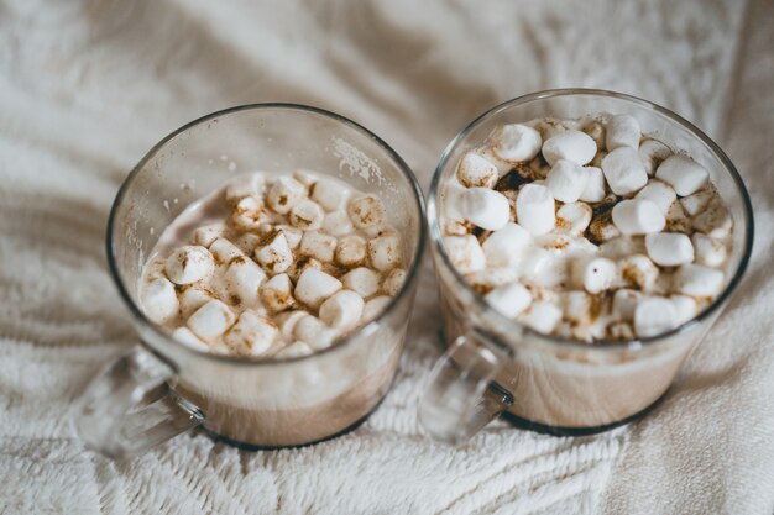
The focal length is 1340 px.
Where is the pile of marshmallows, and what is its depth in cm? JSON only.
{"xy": [587, 229], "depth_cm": 40.1}
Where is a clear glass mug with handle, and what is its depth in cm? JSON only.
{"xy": [226, 381], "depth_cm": 37.3}
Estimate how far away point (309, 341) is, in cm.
38.4
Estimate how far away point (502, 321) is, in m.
0.364
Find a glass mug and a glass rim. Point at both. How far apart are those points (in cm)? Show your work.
Glass mug: pixel (545, 361), depth ~ 37.4 cm
Glass rim: pixel (568, 340), depth ~ 36.0 cm
Difference across the image ~ 0.8 cm
Depth difference = 37.4 - 36.0 = 1.4 cm
Distance = sqrt(difference across the image**2 + depth difference**2) = sqrt(0.8**2 + 1.4**2) = 1.6 cm
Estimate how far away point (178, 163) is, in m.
0.433
